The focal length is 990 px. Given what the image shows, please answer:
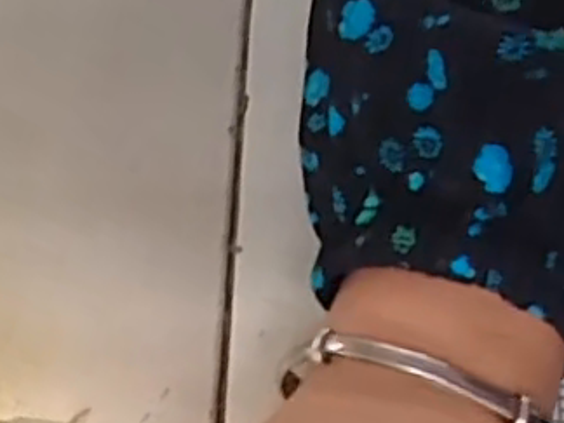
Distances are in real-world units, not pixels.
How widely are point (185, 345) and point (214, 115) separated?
0.074 metres

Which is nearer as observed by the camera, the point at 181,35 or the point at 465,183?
the point at 465,183

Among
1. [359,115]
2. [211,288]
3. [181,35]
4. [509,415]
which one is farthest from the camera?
[181,35]

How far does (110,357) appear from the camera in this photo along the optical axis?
276 millimetres

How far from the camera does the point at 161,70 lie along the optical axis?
316 millimetres

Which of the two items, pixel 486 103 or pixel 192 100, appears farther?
pixel 192 100

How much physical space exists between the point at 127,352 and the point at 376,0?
0.385 ft

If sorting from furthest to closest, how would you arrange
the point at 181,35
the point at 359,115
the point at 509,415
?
the point at 181,35
the point at 359,115
the point at 509,415

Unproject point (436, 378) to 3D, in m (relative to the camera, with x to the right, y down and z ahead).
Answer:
(0.032, 0.035, 0.216)

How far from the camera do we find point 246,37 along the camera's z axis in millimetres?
318

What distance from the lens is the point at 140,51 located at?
0.319 metres

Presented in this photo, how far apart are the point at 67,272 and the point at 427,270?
0.371 ft

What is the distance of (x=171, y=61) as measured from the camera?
31.7 centimetres

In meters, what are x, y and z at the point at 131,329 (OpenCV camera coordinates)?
(-0.043, 0.034, 0.279)

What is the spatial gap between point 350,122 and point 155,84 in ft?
0.301

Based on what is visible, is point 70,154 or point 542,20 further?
point 70,154

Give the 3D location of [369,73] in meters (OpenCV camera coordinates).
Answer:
(0.021, -0.033, 0.241)

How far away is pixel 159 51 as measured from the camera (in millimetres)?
320

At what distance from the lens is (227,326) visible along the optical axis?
282 millimetres

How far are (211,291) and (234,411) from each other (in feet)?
0.113

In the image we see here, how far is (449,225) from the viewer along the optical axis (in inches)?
9.05

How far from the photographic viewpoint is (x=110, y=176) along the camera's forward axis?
0.302 meters
